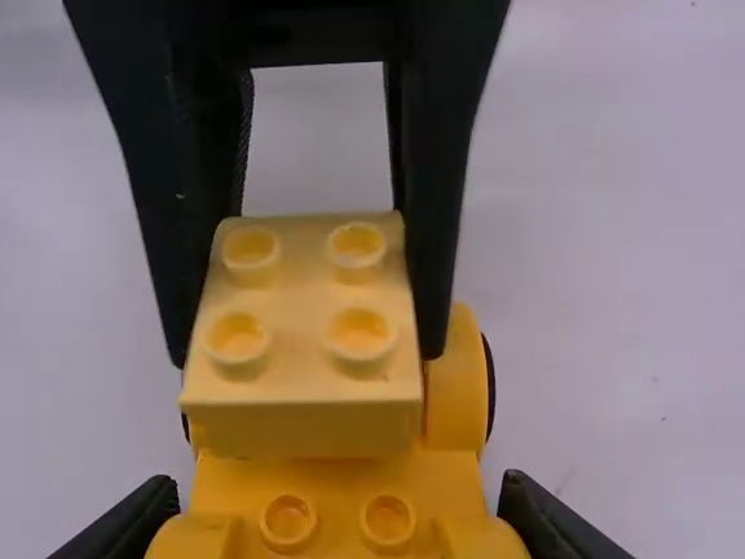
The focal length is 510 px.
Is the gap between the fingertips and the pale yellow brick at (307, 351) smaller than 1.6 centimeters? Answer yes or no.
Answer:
No
